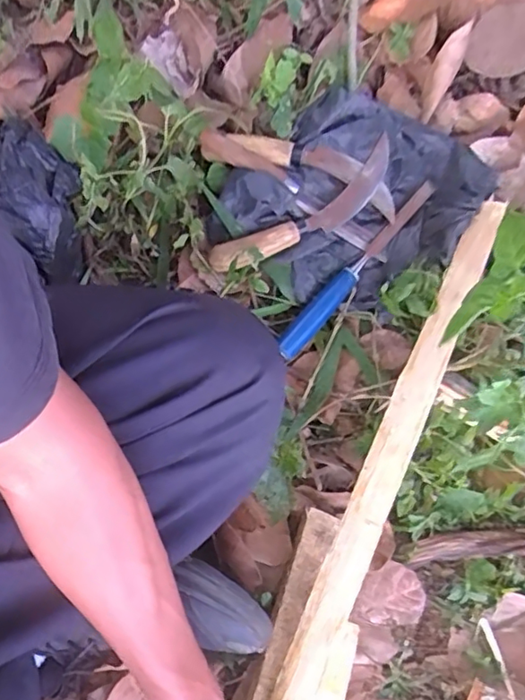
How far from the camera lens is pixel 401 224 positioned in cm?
63.5

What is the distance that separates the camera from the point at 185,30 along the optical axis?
653 mm

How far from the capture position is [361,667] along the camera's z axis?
1.660ft

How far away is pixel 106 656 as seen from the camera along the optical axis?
0.43m

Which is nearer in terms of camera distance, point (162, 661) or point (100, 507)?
point (100, 507)

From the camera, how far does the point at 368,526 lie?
1.619ft

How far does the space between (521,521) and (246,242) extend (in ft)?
1.24

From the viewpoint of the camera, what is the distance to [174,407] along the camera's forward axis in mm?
373

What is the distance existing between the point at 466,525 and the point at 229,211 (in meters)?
0.39

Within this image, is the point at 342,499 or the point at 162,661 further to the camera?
the point at 342,499

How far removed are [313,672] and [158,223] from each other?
0.46 meters

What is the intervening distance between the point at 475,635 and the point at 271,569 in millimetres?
204

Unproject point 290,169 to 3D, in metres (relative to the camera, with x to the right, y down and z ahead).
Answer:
(0.023, -0.170, 0.635)

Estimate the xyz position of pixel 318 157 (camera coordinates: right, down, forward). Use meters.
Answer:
(0.050, -0.180, 0.636)

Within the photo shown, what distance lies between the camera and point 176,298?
39.6cm

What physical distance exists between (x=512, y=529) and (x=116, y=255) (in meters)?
0.48

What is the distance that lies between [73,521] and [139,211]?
0.38 m

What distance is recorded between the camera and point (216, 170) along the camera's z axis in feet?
2.09

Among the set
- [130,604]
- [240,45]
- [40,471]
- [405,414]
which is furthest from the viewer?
[240,45]

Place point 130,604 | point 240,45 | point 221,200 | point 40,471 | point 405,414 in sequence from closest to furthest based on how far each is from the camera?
point 40,471, point 130,604, point 405,414, point 221,200, point 240,45

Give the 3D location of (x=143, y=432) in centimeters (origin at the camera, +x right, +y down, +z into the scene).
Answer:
(-7.8, 5.5, 37.2)

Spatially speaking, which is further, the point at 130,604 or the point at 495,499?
the point at 495,499

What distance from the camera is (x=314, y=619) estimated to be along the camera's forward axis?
45.7cm
